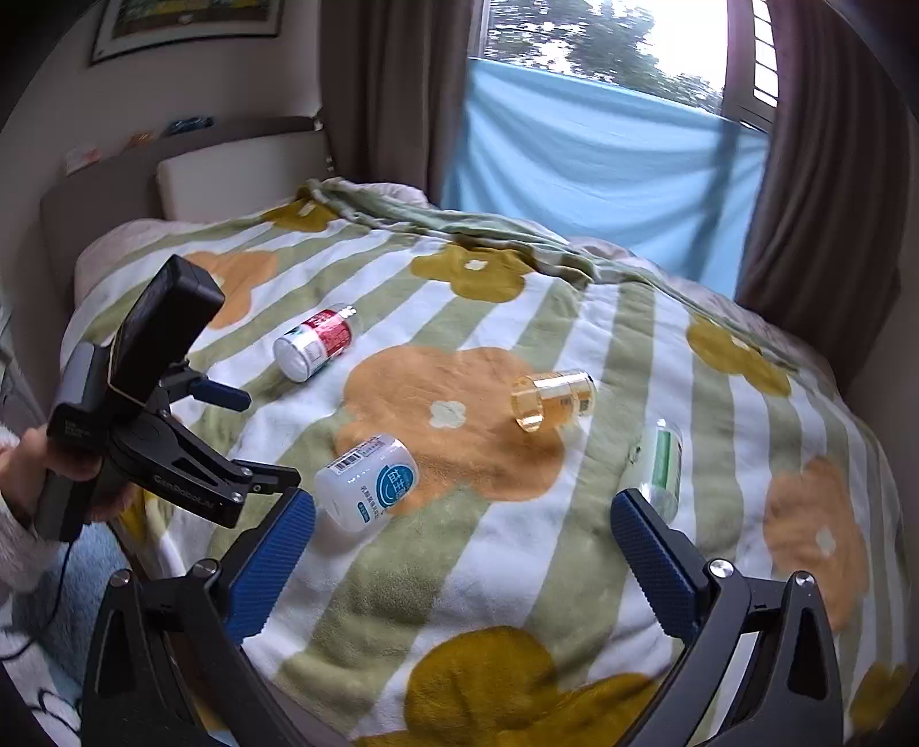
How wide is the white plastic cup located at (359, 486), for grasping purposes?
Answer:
Something like 5.9 cm.
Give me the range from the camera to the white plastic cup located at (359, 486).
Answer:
Maybe 26.3 cm.
